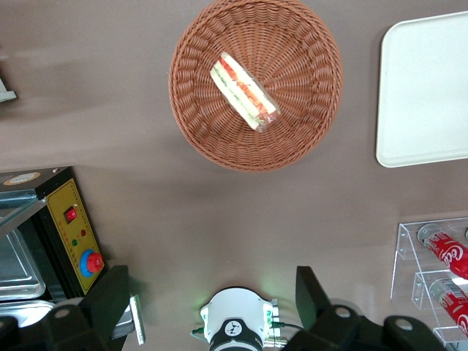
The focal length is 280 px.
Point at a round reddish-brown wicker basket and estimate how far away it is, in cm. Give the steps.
Location: (276, 38)
Edges: (169, 85), (341, 85)
Apparent size = 341 - 169 = 172 px
Real size ≈ 28.9 cm
Distance from the camera = focal length · real size / apparent size = 280 · 28.9 / 172 = 47.0 cm
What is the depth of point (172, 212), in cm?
63.8
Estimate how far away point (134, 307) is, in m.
0.651
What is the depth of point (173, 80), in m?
0.472
